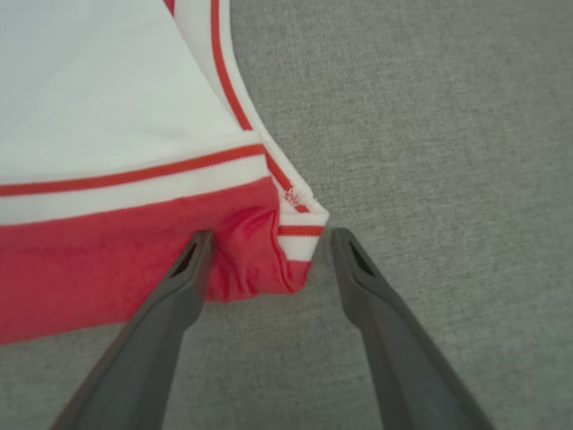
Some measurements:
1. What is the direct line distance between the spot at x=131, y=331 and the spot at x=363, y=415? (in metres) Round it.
0.08 m
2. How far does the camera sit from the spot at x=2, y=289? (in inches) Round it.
4 in
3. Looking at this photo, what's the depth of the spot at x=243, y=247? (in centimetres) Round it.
10 cm
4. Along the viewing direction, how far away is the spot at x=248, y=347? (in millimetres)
98 mm
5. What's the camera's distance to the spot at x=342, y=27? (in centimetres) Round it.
13 cm
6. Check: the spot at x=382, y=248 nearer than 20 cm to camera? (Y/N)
Y
